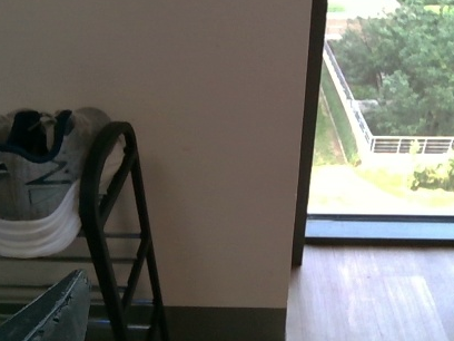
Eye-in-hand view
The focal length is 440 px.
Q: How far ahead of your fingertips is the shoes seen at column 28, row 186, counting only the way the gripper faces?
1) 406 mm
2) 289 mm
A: 2) 289 mm
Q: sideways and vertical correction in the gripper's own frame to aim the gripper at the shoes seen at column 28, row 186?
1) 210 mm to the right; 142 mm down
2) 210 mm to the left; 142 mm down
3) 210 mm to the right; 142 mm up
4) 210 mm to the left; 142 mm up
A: 2) 210 mm to the left; 142 mm down
